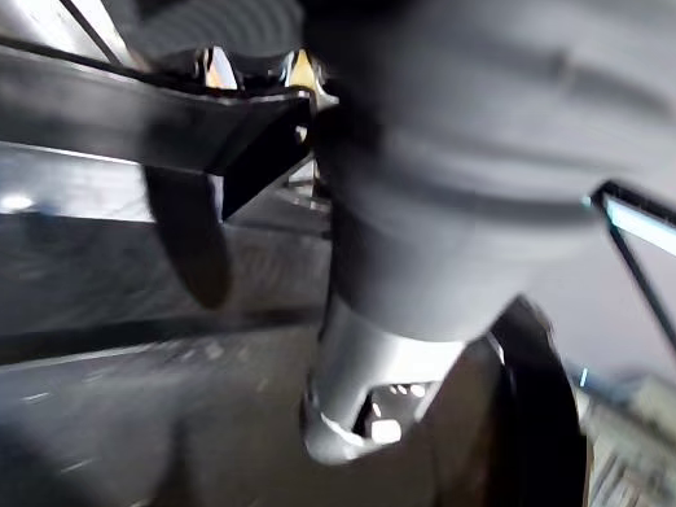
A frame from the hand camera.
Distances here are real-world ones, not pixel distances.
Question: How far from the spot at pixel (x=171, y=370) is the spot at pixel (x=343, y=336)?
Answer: ~4.2 inches

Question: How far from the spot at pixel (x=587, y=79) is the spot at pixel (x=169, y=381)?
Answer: ~6.7 inches

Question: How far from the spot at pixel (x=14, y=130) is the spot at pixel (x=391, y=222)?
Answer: ~6.8 inches

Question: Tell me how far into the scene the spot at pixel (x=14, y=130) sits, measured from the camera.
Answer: ~6.3 inches

